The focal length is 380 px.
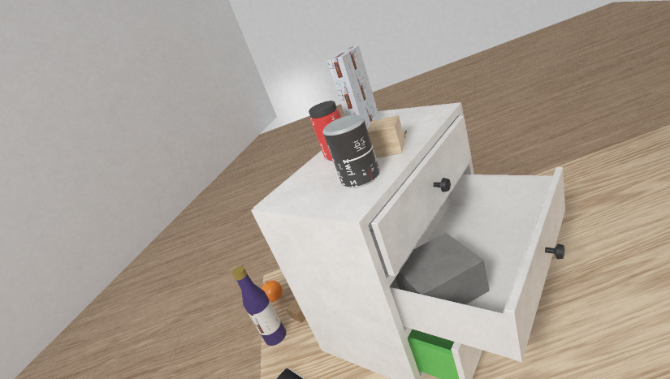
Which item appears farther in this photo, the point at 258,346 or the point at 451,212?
the point at 258,346

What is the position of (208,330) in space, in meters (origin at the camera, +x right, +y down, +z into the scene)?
(-0.700, 0.781, 2.110)

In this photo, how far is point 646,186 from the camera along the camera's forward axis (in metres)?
1.040

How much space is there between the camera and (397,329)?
677 millimetres

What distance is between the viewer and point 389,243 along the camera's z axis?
621mm

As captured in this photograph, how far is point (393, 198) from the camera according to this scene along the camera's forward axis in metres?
0.640

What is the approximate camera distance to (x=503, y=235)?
0.829 metres

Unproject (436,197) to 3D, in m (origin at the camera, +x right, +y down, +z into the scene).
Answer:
(0.200, 0.016, 0.754)

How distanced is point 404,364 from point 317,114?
1.687 ft

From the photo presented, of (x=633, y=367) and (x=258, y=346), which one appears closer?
(x=633, y=367)

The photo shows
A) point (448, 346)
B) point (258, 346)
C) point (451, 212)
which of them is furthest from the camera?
point (258, 346)

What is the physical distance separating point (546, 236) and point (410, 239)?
24.9cm

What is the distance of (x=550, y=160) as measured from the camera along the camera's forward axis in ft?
8.089

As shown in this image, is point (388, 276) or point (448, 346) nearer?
point (388, 276)

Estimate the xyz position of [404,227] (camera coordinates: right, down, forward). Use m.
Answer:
(0.121, 0.066, 0.659)

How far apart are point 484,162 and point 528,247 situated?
2.219 m

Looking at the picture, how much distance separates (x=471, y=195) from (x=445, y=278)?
336mm

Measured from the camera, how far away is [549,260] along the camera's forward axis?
718 mm

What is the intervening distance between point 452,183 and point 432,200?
0.103 meters

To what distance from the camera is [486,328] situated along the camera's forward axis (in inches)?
23.12

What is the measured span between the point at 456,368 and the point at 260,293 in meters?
0.469

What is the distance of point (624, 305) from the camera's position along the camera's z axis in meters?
0.769

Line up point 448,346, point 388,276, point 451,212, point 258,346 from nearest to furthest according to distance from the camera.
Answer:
point 388,276 < point 448,346 < point 451,212 < point 258,346
